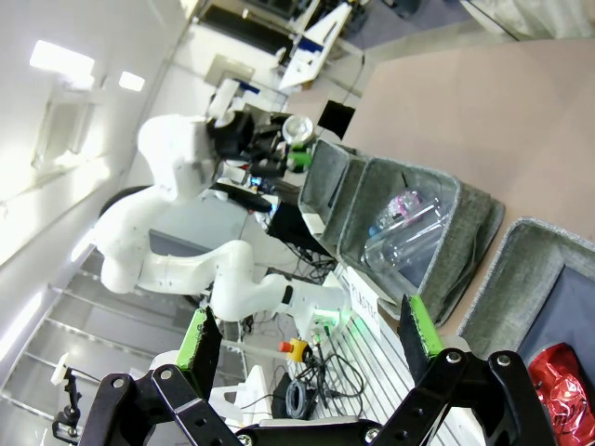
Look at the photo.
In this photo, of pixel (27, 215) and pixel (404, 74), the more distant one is pixel (27, 215).
